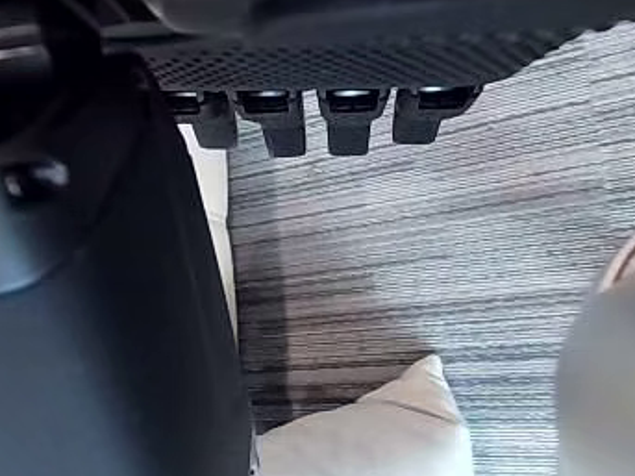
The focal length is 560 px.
- the spot at <130, 50> distance from lens: 0.063 m.
- which nearer the spot at <487, 167> or the spot at <539, 37>: The spot at <539, 37>.
- lens-to-spot at <328, 243> distance: 0.675 m.
